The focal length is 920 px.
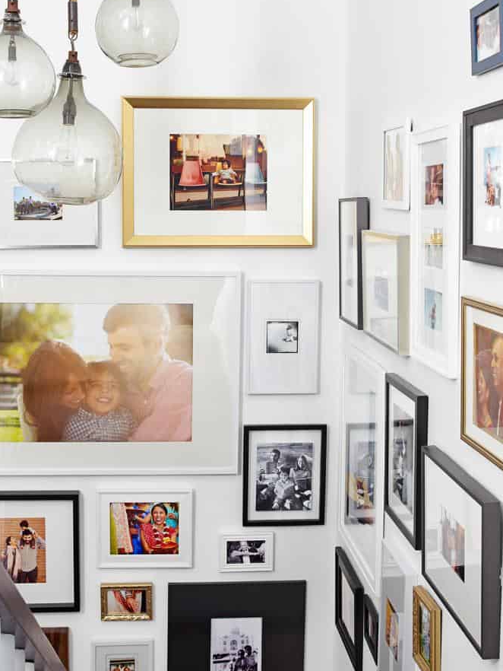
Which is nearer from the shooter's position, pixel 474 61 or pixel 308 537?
pixel 474 61

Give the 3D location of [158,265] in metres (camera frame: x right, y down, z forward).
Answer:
(-0.26, -0.19, 2.54)

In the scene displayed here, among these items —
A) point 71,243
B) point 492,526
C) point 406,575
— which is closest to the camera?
point 492,526

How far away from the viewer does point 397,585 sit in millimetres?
1897

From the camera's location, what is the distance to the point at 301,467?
8.62 feet

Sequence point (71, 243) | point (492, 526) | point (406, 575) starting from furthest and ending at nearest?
point (71, 243) > point (406, 575) > point (492, 526)

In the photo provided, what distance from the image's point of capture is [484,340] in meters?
1.34

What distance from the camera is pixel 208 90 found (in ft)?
8.23

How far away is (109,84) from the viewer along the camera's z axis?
2492 millimetres

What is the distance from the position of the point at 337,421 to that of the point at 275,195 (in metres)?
0.66

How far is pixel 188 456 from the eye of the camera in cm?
259

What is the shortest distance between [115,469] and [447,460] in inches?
50.2

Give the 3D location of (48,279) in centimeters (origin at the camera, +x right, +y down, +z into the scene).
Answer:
(-55, -15, 252)

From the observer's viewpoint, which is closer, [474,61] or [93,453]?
[474,61]

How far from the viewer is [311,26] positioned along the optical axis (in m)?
2.50

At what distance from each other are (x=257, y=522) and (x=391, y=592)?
0.73 m

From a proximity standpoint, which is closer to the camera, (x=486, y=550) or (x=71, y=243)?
(x=486, y=550)

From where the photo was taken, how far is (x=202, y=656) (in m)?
2.68

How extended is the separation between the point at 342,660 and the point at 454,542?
48.8 inches

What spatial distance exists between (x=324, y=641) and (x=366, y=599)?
21.5 inches

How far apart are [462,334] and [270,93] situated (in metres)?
1.29

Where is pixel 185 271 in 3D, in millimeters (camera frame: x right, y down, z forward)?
(-182, -174, 2530)

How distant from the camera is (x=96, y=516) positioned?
2608 mm
